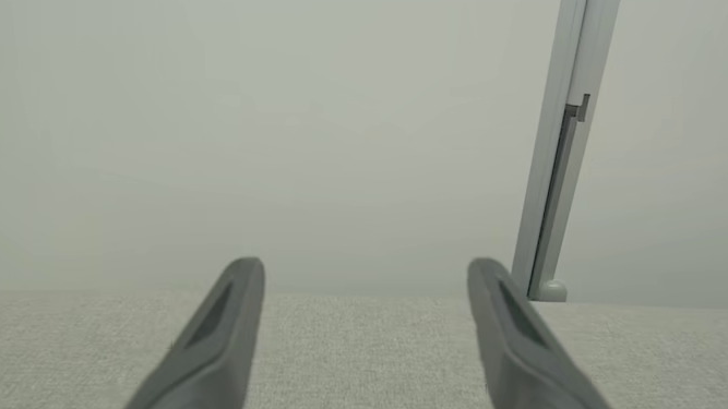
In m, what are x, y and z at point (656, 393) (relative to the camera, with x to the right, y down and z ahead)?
(0.185, 0.119, 0.324)

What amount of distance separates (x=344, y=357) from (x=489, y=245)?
420 millimetres

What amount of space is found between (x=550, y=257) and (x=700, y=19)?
0.345 metres

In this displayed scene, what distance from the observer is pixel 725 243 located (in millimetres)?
730

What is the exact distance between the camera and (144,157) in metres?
0.700

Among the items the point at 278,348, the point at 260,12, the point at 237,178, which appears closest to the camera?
the point at 278,348

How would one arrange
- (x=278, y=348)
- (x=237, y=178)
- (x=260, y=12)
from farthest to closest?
(x=237, y=178)
(x=260, y=12)
(x=278, y=348)

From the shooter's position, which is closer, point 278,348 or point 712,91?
point 278,348

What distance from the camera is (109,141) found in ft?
2.276

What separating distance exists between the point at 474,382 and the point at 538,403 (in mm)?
279

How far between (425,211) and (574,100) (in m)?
0.233

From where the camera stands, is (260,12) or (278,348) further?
(260,12)

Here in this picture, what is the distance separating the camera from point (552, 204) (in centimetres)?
72.2

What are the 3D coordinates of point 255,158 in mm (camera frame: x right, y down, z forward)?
(-139, -59, 698)

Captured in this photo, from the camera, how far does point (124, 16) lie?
2.108 feet

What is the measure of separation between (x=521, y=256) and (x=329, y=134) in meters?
0.315

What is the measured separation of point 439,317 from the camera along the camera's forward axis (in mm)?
420

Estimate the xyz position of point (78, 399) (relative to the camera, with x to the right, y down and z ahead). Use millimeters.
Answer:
(-167, 114, 308)

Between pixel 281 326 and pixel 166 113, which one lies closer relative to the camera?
pixel 281 326

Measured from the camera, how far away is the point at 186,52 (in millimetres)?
655

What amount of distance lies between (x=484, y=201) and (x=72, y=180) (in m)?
0.543

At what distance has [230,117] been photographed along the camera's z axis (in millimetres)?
681

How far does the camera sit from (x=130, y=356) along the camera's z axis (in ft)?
1.160
